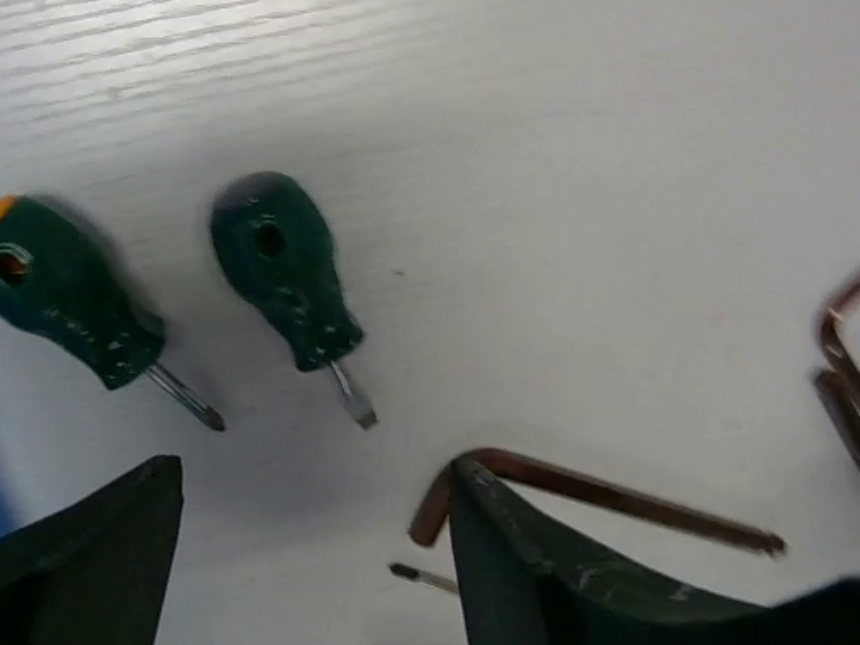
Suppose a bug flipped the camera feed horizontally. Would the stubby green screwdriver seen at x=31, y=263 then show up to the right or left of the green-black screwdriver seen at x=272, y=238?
Right.
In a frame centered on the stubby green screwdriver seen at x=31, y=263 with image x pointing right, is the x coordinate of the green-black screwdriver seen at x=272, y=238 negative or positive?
Positive.
